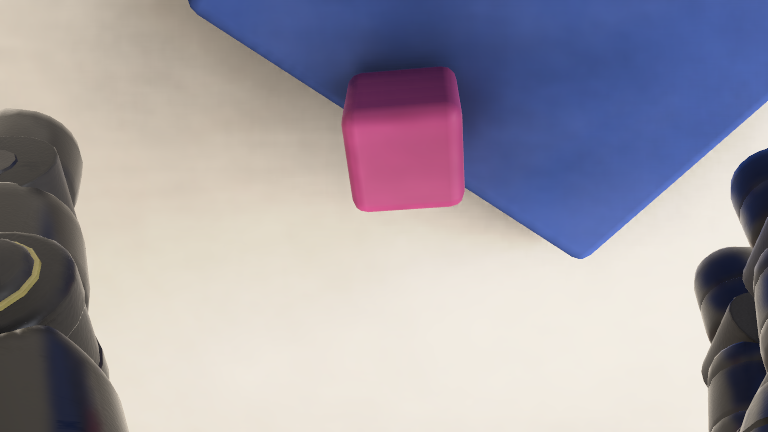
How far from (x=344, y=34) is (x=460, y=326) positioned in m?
0.13

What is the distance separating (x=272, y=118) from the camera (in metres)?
0.21

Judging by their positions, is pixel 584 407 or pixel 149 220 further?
pixel 584 407

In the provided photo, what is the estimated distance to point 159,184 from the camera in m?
0.22

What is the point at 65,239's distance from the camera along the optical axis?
11.9cm

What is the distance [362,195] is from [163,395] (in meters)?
0.17

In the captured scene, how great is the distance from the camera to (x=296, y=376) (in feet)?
0.91

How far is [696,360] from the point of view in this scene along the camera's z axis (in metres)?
0.27

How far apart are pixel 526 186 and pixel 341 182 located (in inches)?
2.48

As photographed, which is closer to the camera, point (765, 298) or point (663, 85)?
point (765, 298)

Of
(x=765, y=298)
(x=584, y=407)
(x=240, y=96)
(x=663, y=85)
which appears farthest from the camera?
(x=584, y=407)

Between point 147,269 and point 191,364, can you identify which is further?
point 191,364

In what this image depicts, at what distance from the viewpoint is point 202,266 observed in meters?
0.24

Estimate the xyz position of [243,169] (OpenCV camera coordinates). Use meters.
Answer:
(-0.048, -0.016, 0.219)

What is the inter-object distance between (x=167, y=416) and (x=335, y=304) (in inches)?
4.24

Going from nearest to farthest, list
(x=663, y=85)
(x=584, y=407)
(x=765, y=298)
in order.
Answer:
1. (x=765, y=298)
2. (x=663, y=85)
3. (x=584, y=407)

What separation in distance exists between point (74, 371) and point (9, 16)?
0.15 meters

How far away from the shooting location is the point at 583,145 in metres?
0.19

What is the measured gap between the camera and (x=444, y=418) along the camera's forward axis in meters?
0.29

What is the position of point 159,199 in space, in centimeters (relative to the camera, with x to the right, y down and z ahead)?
(-8.0, -0.6, 22.7)

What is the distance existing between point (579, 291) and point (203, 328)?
5.94 inches

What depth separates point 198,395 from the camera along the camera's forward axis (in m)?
0.29

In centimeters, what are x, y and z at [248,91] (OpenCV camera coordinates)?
(-4.3, -3.9, 20.3)
